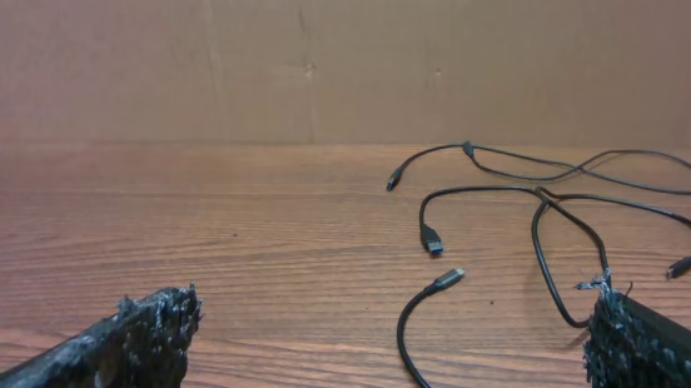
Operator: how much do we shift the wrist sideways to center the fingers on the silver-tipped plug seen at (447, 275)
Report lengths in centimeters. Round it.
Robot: 4 centimeters right
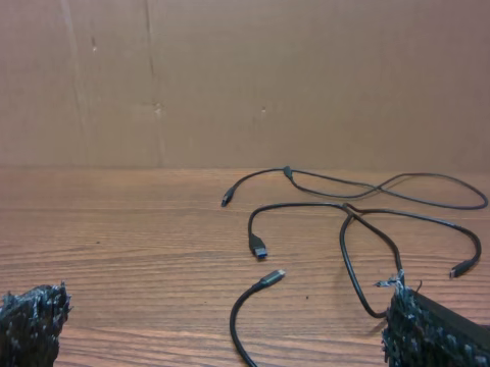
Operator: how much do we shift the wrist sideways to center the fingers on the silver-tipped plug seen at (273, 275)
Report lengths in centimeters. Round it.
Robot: 5 centimeters right
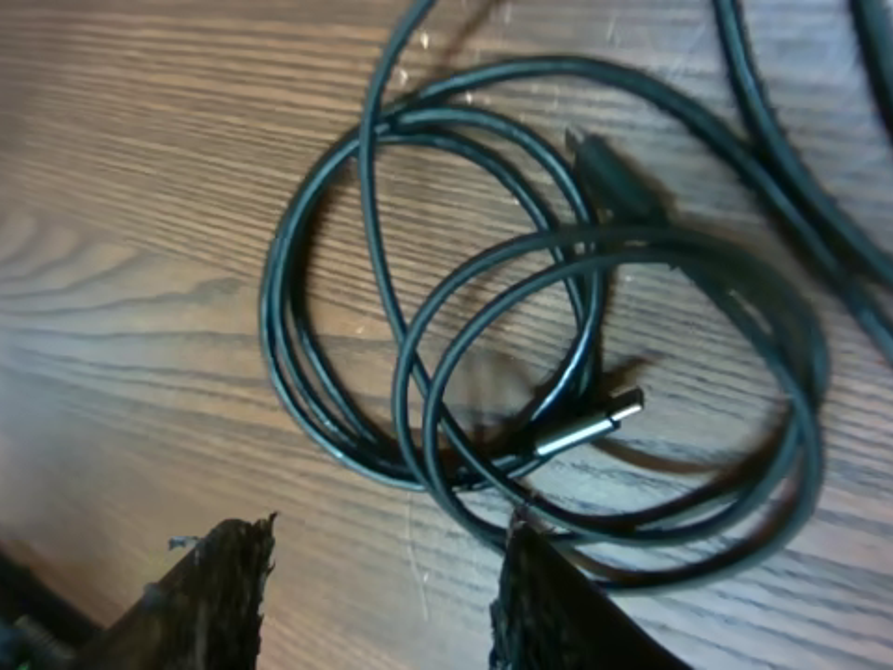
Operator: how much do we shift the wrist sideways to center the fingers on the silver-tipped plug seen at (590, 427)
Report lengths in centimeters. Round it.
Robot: 5 centimeters right
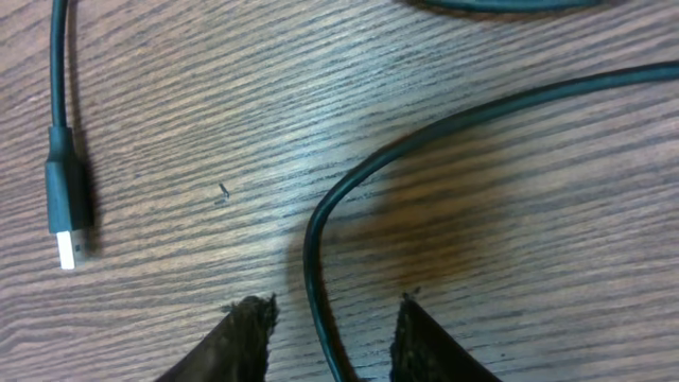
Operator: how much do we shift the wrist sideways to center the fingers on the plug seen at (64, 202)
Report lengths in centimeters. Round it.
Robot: 9 centimeters left
